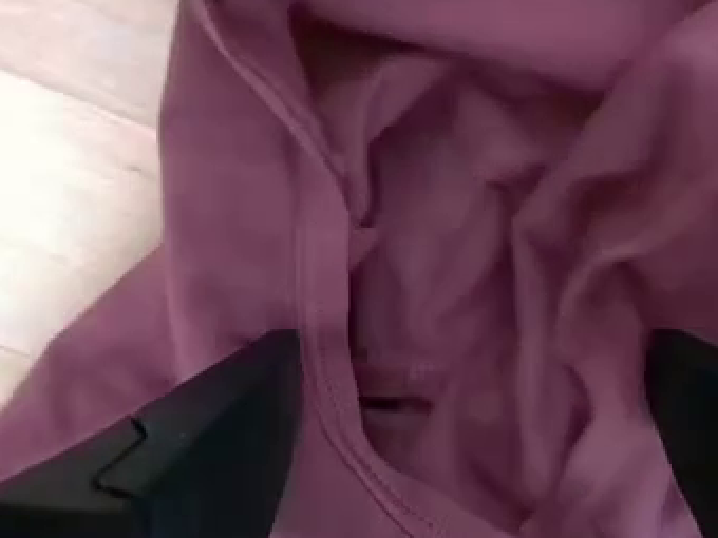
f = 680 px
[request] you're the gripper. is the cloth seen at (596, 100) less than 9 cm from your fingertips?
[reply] yes
